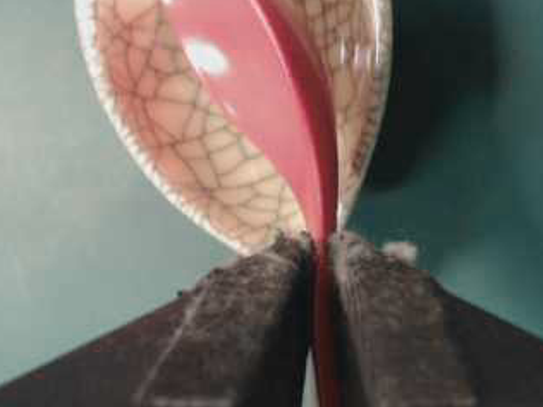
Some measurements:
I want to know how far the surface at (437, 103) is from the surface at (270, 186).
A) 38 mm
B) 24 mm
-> A) 38 mm
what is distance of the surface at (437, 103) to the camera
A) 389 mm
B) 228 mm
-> B) 228 mm
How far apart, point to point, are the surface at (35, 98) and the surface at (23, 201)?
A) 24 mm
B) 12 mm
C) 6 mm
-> A) 24 mm
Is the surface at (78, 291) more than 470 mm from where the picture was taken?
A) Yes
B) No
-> B) No
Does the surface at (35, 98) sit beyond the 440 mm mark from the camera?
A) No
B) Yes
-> A) No
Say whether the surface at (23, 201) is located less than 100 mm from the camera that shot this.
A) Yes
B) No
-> B) No
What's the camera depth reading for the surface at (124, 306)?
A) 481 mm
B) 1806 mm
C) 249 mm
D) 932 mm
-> C) 249 mm
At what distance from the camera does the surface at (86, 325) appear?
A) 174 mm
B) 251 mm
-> B) 251 mm
